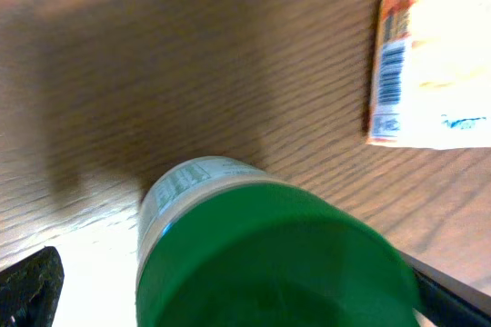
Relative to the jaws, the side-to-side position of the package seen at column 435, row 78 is 9.9 centimetres right.
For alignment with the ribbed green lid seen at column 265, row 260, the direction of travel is right.
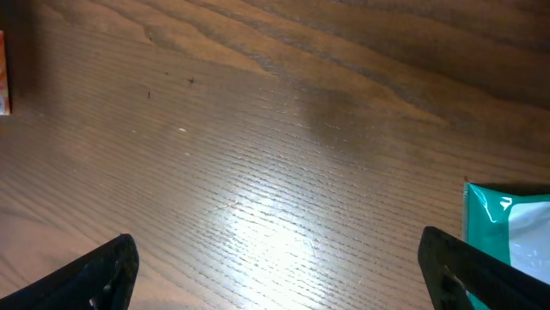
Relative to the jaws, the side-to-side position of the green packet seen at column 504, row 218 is 12.0 centimetres right.
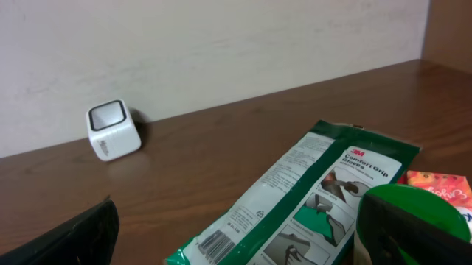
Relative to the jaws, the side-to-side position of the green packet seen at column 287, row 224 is 5.6 centimetres right.
